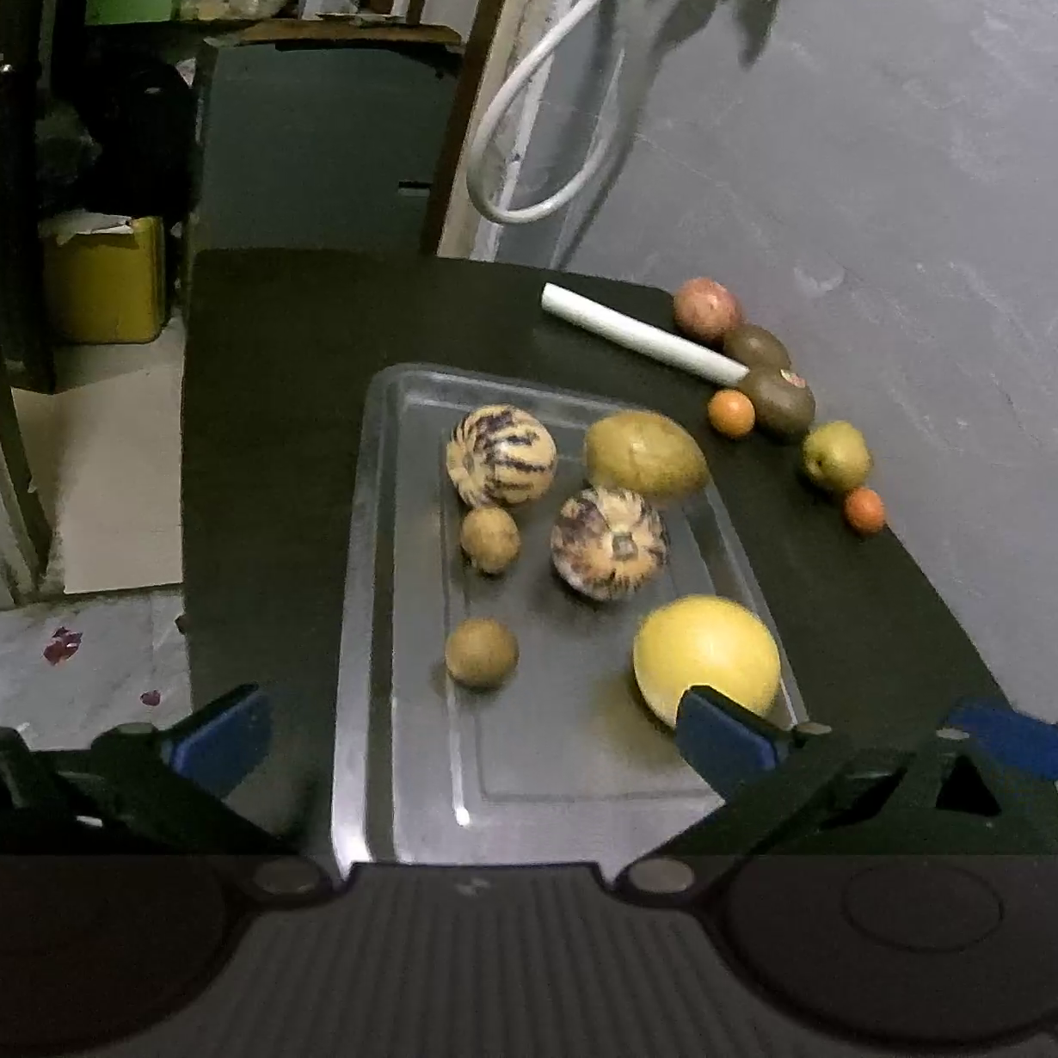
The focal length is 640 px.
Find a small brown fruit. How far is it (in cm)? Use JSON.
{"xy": [482, 651], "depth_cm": 23.6}
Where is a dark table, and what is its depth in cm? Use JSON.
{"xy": [262, 421], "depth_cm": 32.9}
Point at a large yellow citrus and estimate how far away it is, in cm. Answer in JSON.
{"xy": [707, 658], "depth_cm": 22.8}
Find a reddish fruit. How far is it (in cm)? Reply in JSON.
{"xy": [705, 309], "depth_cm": 52.3}
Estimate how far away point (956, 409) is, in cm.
36.4
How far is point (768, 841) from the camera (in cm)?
6.8
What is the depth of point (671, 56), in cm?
55.6
